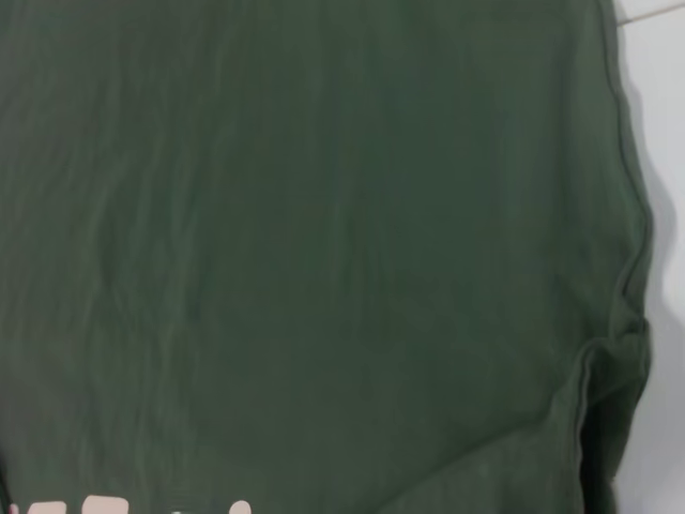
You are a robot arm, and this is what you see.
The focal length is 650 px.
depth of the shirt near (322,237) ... 32.2 cm
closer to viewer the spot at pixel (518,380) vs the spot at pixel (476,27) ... the spot at pixel (518,380)
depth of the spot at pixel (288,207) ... 34.0 cm
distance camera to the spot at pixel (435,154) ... 30.8 cm
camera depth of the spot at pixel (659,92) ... 27.0 cm
